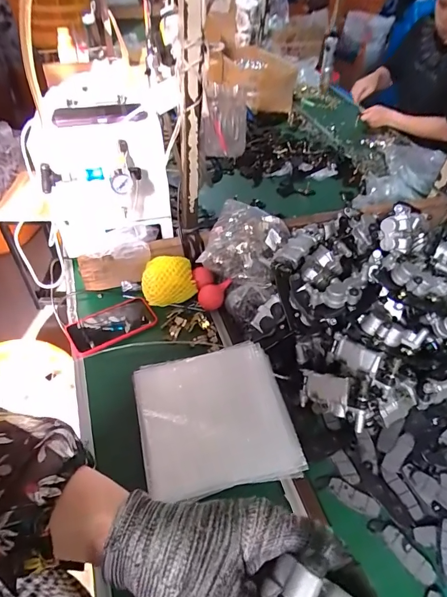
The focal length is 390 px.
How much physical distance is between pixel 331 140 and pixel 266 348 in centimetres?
94.8

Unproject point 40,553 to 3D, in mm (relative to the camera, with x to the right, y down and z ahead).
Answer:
(-112, 156, 234)

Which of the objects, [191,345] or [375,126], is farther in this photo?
[375,126]

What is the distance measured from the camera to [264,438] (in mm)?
542

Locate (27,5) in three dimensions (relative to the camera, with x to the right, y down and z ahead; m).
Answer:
(-0.218, -0.325, 0.430)

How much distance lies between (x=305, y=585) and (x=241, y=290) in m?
0.580

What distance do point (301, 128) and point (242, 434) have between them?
3.971ft

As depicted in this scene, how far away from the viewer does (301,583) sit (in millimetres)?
188

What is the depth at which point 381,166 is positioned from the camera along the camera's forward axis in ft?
3.981

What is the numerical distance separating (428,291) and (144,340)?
1.620 feet

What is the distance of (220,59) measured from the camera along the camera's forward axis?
58.63 inches

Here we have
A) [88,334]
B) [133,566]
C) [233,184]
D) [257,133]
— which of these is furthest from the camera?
[257,133]

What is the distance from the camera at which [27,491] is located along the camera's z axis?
219 mm

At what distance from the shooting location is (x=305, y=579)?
0.189 m

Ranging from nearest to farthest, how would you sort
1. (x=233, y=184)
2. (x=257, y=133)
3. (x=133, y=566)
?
(x=133, y=566), (x=233, y=184), (x=257, y=133)

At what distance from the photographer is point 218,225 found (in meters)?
0.788

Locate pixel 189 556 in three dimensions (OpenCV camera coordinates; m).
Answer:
(-0.018, 0.134, 0.200)

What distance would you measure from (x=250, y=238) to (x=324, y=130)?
85.3 centimetres

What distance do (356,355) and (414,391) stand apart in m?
0.114

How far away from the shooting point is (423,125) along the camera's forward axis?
137.7 centimetres

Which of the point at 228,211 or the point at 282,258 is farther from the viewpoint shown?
the point at 228,211

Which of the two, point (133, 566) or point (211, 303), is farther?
point (211, 303)

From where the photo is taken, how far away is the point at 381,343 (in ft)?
1.990
